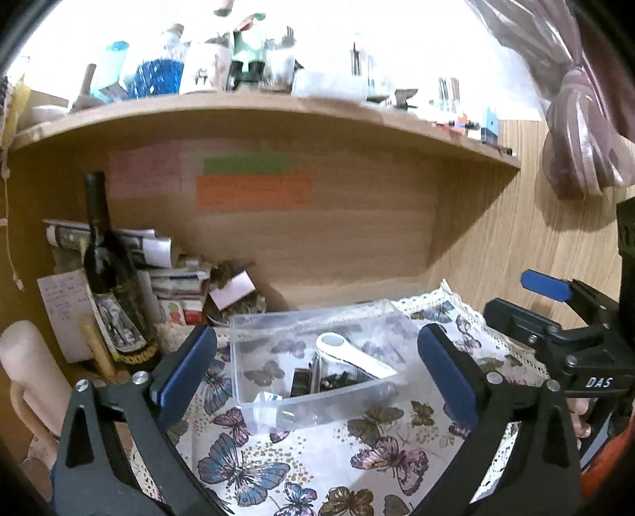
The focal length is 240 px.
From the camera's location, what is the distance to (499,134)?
32.7cm

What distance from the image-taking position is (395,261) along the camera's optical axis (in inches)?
21.63

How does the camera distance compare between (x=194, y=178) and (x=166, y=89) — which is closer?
(x=166, y=89)

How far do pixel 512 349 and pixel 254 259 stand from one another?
0.529 m

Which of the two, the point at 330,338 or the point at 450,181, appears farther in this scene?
the point at 450,181

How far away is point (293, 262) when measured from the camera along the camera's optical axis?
0.472 m

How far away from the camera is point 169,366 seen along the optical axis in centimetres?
7.0

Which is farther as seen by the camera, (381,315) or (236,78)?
(381,315)

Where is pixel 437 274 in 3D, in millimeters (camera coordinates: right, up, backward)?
(293, -43, -545)

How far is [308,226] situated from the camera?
0.457m

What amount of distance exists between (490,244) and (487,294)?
10.0 centimetres

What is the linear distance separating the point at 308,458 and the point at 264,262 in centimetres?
34.2

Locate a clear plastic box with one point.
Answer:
(254,401)

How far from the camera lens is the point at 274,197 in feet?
1.363

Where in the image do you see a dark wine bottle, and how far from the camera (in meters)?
[115,286], 0.203 meters

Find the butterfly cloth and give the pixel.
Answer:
(317, 468)

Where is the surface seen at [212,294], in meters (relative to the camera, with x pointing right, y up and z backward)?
(-0.167, -0.060, -0.362)

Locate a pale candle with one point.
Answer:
(28, 369)

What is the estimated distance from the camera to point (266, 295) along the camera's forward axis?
47.6cm

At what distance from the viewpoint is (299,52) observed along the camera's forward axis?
324mm

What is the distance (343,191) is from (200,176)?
0.261 m

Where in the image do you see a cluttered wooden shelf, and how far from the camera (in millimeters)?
[277, 106], 177 millimeters
